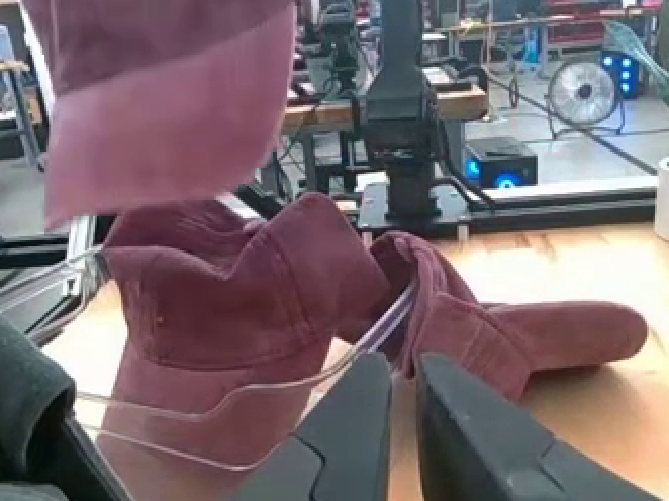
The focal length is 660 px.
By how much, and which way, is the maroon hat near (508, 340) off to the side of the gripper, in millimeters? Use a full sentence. The off-center distance of the maroon hat near (508, 340) from the gripper centerline is 93 millimeters to the right.
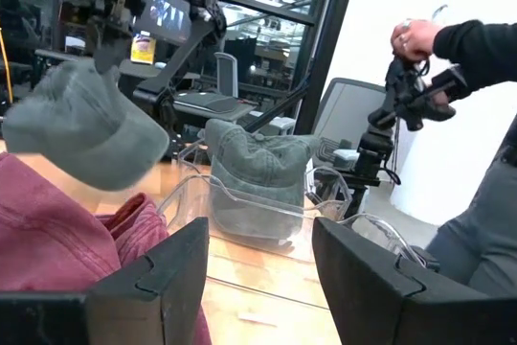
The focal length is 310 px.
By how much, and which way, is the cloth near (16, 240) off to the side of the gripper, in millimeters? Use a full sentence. The off-center distance of the cloth near (16, 240) from the gripper centerline is 157 millimeters to the left.
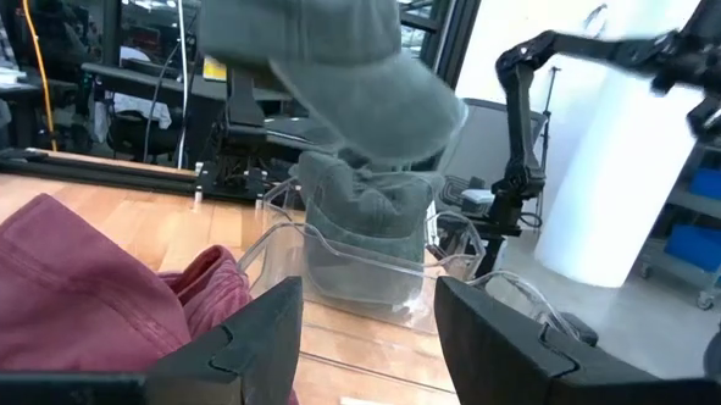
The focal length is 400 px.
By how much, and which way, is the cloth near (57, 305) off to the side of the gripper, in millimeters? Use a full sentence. The off-center distance of the cloth near (57, 305) from the gripper centerline is 157 millimeters to the left.
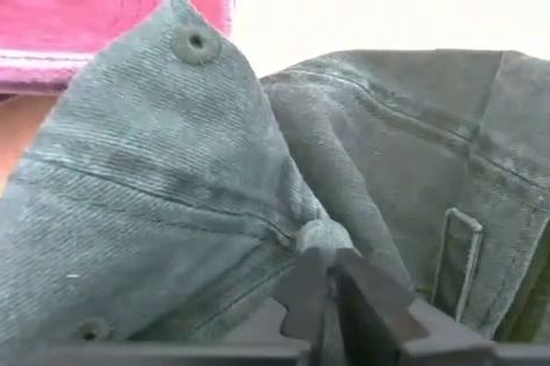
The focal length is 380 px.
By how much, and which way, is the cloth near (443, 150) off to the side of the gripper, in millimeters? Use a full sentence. The off-center distance of the cloth near (443, 150) from the gripper centerline is 47 millimeters to the right.
